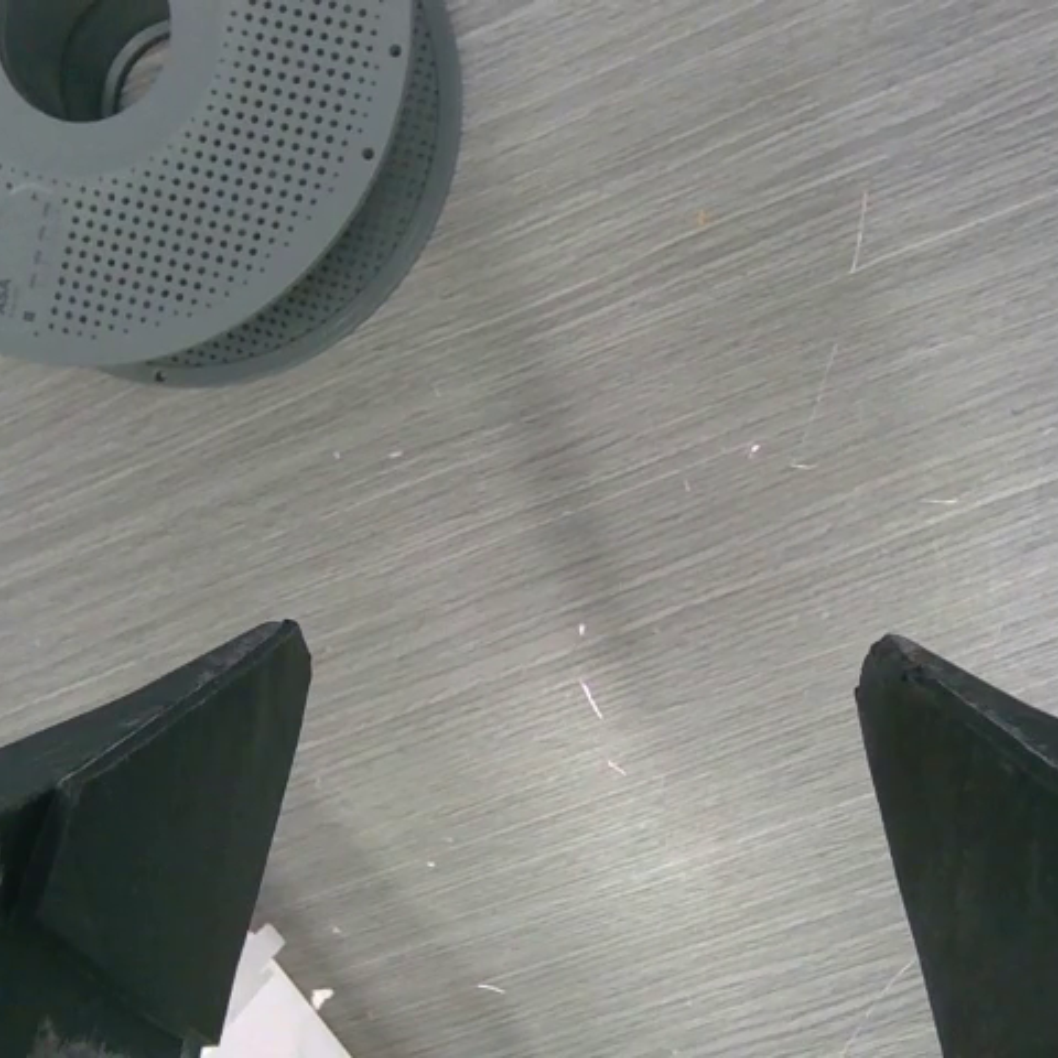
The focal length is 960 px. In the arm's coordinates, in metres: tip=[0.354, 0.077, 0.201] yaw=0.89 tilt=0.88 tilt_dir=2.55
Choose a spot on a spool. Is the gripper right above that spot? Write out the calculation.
Spool: at (115, 177)
Where the gripper would land: (643, 593)
Gap right in the picture ≈ -0.152 m
Gap up in the picture ≈ 0.125 m
Picture right, in the arm's axes = (cos(yaw), sin(yaw)) = (cos(0.89), sin(0.89)) = (0.629, 0.777)
Picture up, in the arm's axes = (-sin(yaw), cos(yaw)) = (-0.777, 0.629)
Move = gap right × picture right + gap up × picture up = -0.152 × (0.629, 0.777) + 0.125 × (-0.777, 0.629) = (-0.193, -0.039) m
Goal = tip + move = (0.354, 0.077) + (-0.193, -0.039) = (0.161, 0.038) m
Length of the move = √((-0.193)² + (-0.039)²) = 0.197 m
Lined up (within 0.02 m)? 0.197 ≥ 0.02, so no
